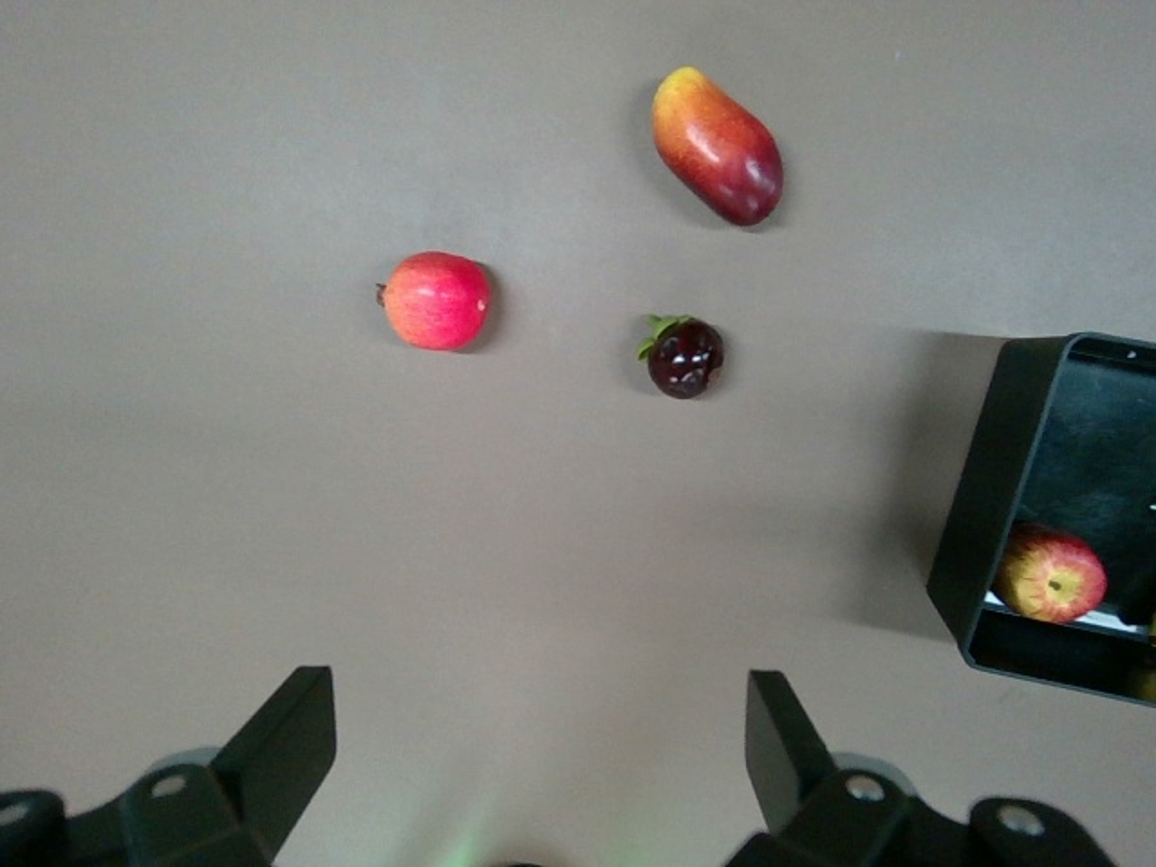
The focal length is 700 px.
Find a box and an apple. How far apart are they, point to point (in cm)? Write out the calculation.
Box: pixel (996, 488), depth ≈ 49.9 cm
Apple: pixel (1052, 575), depth ≈ 50.8 cm
Offset in the image plane ≈ 7.9 cm
Depth offset = 50.8 − 49.9 = 0.9 cm
Straight-line distance = √(offset in the image plane² + depth offset²) = √(7.9² + 0.9²) = 8.0 cm
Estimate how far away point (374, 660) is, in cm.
66.1
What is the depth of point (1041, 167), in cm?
51.4
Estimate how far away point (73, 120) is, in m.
0.59
